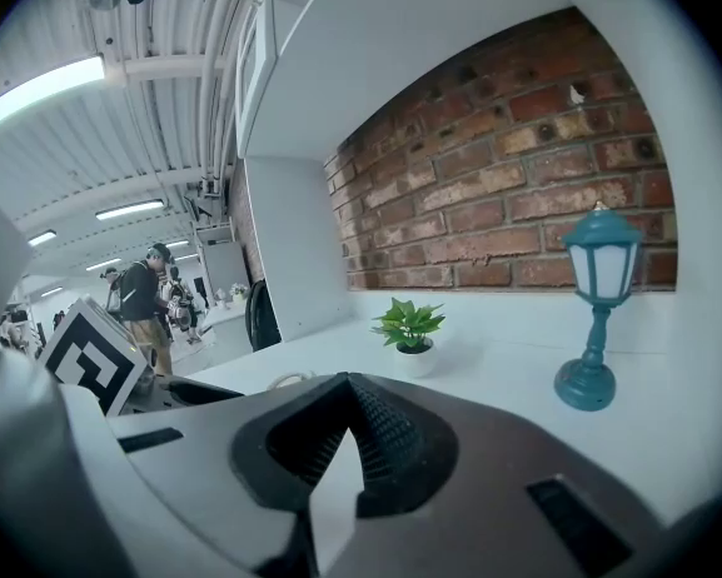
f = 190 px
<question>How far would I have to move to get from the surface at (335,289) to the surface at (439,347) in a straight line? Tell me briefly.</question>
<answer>Looks like 13.9 inches.</answer>
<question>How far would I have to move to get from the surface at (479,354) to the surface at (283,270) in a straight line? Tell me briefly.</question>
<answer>Looks like 18.4 inches.</answer>
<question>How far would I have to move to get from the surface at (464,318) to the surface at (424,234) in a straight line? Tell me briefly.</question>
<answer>Looks like 8.6 inches.</answer>
